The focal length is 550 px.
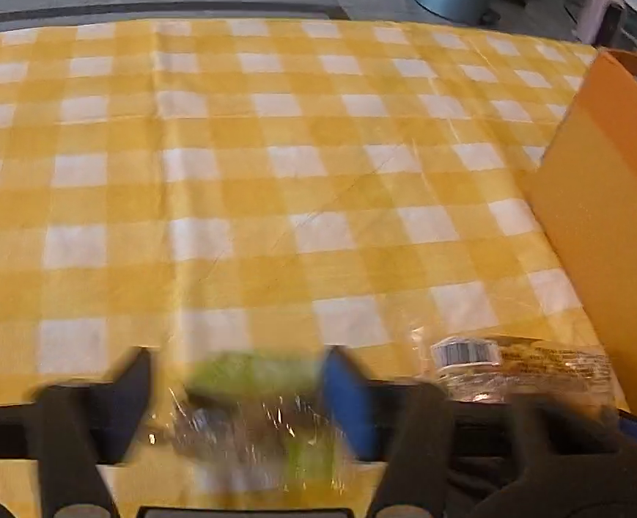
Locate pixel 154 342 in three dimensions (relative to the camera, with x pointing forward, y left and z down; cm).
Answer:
(21.9, 6.7, 3.5)

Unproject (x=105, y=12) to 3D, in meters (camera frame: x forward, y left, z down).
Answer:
(1.157, 0.498, -0.593)

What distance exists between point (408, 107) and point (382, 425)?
0.980 feet

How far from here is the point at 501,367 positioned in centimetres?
22.2

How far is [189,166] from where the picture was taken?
28.9 centimetres

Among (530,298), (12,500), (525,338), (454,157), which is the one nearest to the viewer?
(12,500)

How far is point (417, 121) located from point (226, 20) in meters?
0.172

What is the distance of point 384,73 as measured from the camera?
390 mm

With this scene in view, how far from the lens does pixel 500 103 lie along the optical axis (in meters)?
0.398

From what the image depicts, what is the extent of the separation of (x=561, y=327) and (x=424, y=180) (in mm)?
117

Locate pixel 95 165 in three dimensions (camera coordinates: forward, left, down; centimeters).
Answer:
(27.6, 11.9, -5.0)

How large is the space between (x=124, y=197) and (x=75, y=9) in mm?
1161

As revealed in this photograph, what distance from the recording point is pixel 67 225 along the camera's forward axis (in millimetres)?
247

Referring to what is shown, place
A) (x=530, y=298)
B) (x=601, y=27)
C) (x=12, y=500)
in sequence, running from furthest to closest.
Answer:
(x=601, y=27)
(x=530, y=298)
(x=12, y=500)

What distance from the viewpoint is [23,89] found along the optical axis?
30.6 cm

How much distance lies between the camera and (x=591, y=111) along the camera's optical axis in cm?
26.0

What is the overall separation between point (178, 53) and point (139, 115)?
0.258 feet

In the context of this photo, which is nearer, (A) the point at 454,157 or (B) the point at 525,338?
(B) the point at 525,338

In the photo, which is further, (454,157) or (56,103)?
(454,157)

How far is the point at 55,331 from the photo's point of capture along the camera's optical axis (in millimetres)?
212

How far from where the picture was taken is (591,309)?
0.893ft

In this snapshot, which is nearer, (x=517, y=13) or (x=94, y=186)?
(x=94, y=186)

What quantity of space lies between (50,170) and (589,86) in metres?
0.292
